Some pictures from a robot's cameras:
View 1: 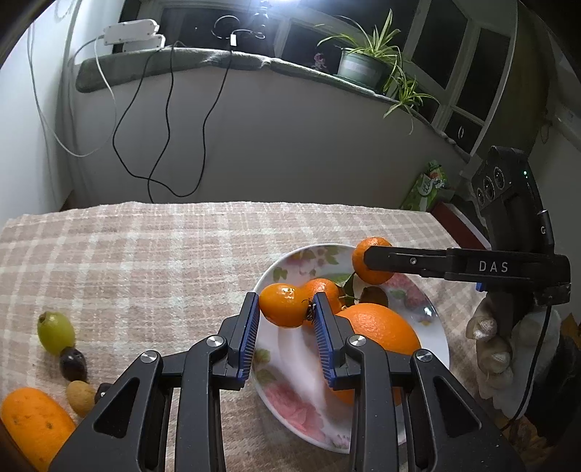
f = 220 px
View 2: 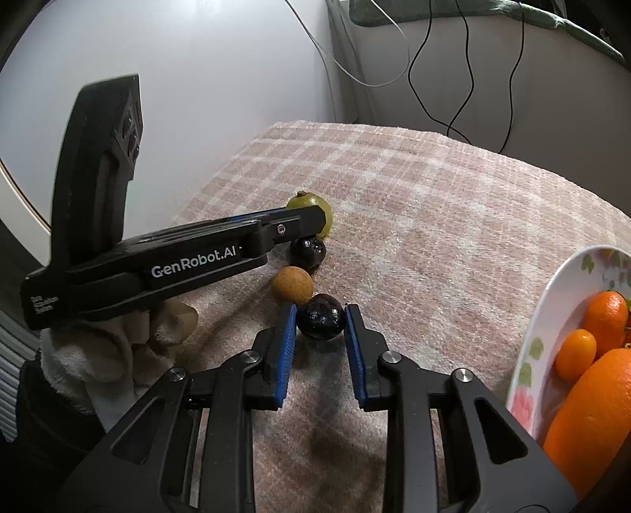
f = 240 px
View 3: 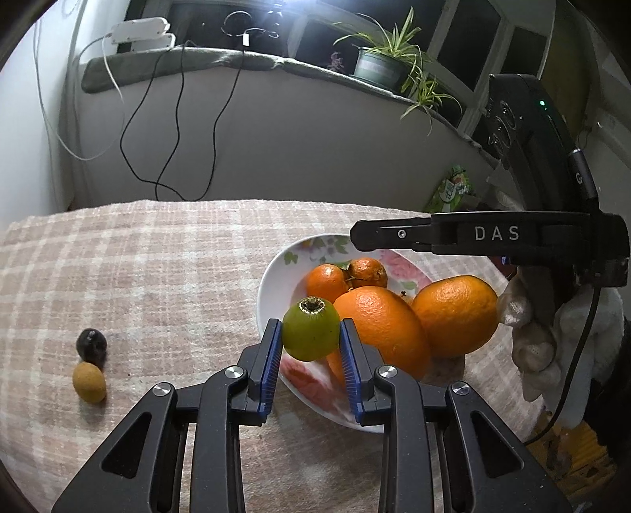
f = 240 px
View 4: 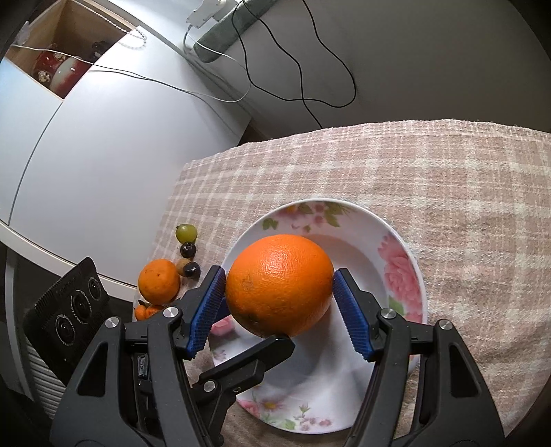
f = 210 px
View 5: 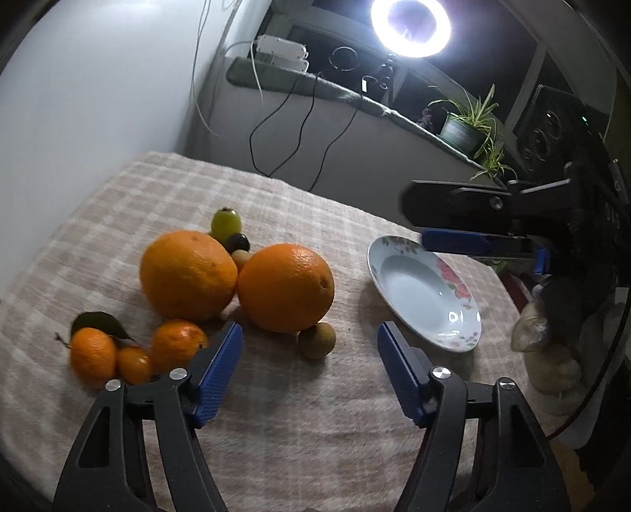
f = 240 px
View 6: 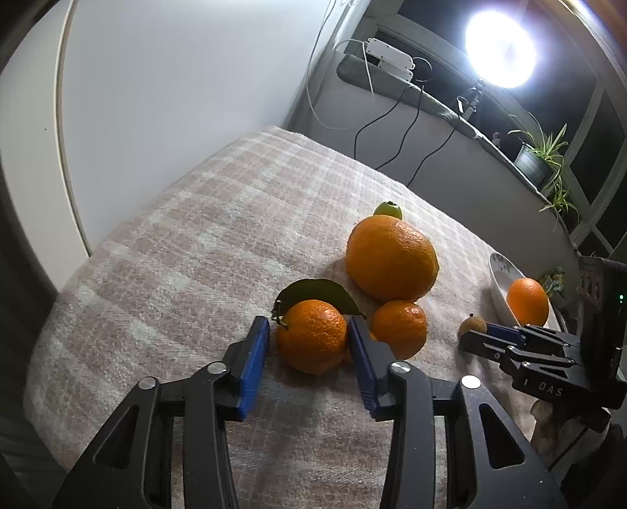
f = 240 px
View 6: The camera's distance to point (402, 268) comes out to 14.3 cm.
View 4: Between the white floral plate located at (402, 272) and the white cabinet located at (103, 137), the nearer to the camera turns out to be the white floral plate.
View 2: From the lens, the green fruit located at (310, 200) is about 16.5 cm away.
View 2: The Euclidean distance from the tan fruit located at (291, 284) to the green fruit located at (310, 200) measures 6.1 cm.
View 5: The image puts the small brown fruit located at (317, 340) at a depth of 16.8 cm.
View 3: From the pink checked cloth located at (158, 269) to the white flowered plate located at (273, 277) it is 10.6 cm.
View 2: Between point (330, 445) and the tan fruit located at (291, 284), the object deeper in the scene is the tan fruit located at (291, 284).
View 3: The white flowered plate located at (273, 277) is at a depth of 17.5 cm.
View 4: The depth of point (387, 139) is 17.8 cm.
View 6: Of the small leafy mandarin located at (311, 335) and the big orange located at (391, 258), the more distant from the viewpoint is the big orange.
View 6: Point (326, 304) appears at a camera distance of 11.5 cm.
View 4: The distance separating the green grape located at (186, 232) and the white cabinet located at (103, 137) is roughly 33.8 cm.
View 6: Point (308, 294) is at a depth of 12.3 cm.
